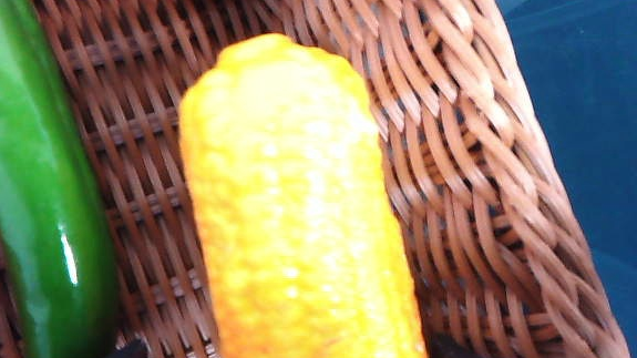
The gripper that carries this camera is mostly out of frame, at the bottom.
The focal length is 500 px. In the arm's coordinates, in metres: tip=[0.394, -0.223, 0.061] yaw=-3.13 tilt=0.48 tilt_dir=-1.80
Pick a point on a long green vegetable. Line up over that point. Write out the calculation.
Long green vegetable: at (29, 185)
Going straight down, the gripper lands at: (294, 350)
Gap right in the picture ~ -0.060 m
Gap up in the picture ~ 0.039 m
Picture right, in the arm's axes = (cos(yaw), sin(yaw)) = (cos(-3.13), sin(-3.13)) = (-1.000, -0.012)
Picture up, in the arm's axes = (-sin(yaw), cos(yaw)) = (0.012, -1.000)
Move = gap right * picture right + gap up * picture up = -0.060 * (-1.000, -0.012) + 0.039 * (0.012, -1.000) = (0.060, -0.038) m
Goal = tip + move = (0.394, -0.223) + (0.060, -0.038) = (0.454, -0.261) m
Length of the move = sqrt(0.060**2 + (-0.038)**2) = 0.071 m
Lined up before moving (within 0.02 m)? 0.071 >= 0.02, so no
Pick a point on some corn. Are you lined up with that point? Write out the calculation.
Corn: at (305, 285)
Going straight down, the gripper lands at: (294, 350)
Gap right in the picture ~ -0.002 m
Gap up in the picture ~ 0.016 m
Picture right, in the arm's axes = (cos(yaw), sin(yaw)) = (cos(-3.13), sin(-3.13)) = (-1.000, -0.012)
Picture up, in the arm's axes = (-sin(yaw), cos(yaw)) = (0.012, -1.000)
Move = gap right * picture right + gap up * picture up = -0.002 * (-1.000, -0.012) + 0.016 * (0.012, -1.000) = (0.002, -0.016) m
Goal = tip + move = (0.394, -0.223) + (0.002, -0.016) = (0.396, -0.239) m
Length of the move = sqrt(0.002**2 + (-0.016)**2) = 0.016 m
Lined up (within 0.02 m)? 0.016 < 0.02, so yes
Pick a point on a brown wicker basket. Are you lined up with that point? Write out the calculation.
Brown wicker basket: at (460, 185)
Going straight down, the gripper lands at: (294, 350)
Gap right in the picture ~ 0.034 m
Gap up in the picture ~ 0.038 m
Picture right, in the arm's axes = (cos(yaw), sin(yaw)) = (cos(-3.13), sin(-3.13)) = (-1.000, -0.012)
Picture up, in the arm's axes = (-sin(yaw), cos(yaw)) = (0.012, -1.000)
Move = gap right * picture right + gap up * picture up = 0.034 * (-1.000, -0.012) + 0.038 * (0.012, -1.000) = (-0.034, -0.038) m
Goal = tip + move = (0.394, -0.223) + (-0.034, -0.038) = (0.360, -0.261) m
Length of the move = sqrt((-0.034)**2 + (-0.038)**2) = 0.051 m
Lined up (within 0.02 m)? 0.051 >= 0.02, so no
